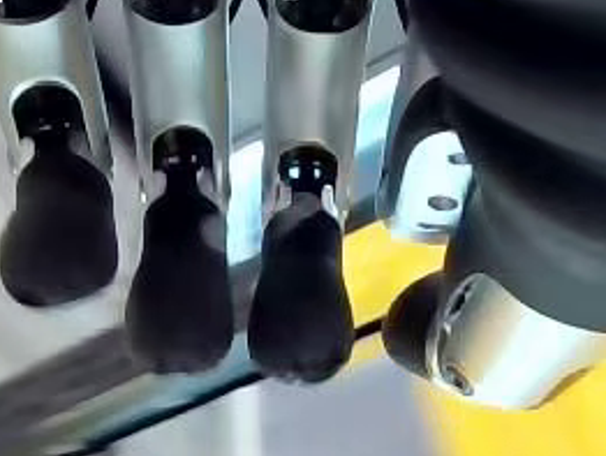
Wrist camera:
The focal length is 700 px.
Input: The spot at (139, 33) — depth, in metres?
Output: 0.125 m
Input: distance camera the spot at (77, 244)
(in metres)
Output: 0.111 m
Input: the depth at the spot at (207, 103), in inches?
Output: 5.3 in
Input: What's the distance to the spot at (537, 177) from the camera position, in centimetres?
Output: 6.7 cm
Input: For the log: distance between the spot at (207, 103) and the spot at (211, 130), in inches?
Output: 0.3 in
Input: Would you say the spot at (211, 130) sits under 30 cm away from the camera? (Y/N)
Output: Y
